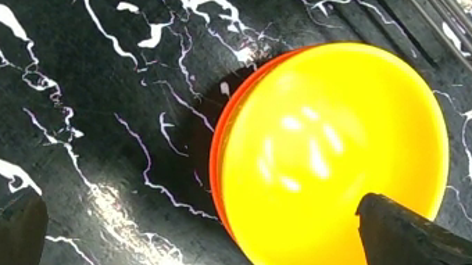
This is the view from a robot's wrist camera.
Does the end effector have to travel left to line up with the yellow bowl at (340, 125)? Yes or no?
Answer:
No
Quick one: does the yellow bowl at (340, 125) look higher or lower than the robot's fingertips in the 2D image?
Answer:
Higher
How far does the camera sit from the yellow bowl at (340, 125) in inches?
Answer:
10.6 in
